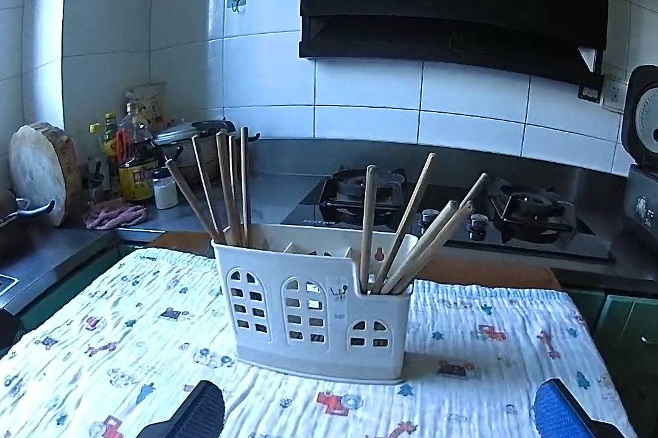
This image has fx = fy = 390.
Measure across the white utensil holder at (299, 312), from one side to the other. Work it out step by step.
Physical size: about 15.5 cm
Edges: (305, 375), (315, 227)
Size in pixels = sqrt((315 - 305)^2 + (375 - 227)^2) = 148 px
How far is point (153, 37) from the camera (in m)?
1.034
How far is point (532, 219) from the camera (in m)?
0.884
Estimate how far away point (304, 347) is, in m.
0.380
